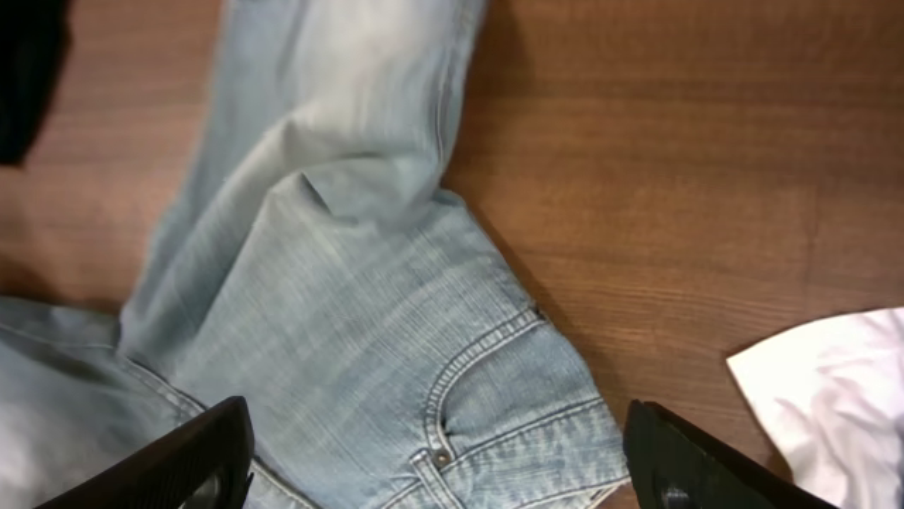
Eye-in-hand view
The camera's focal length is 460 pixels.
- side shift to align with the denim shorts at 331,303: left by 7.7 centimetres
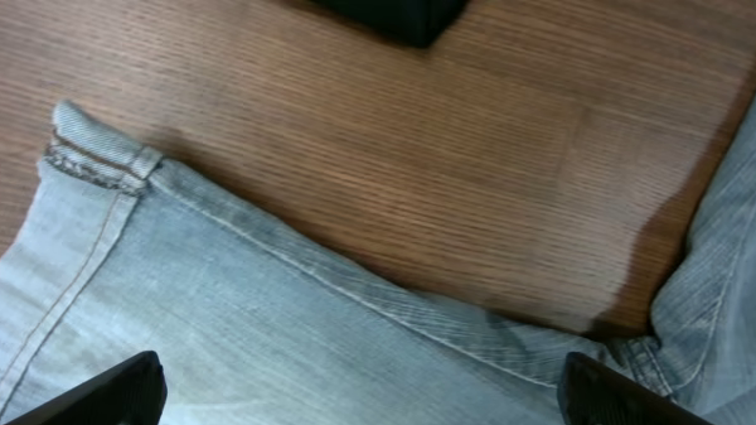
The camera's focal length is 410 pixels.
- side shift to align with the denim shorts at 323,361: left by 2.0 centimetres
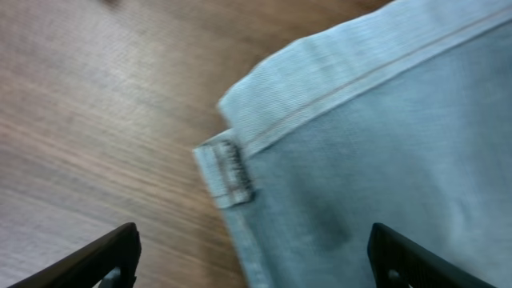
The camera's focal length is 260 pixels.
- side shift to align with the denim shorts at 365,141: right by 5.9 centimetres
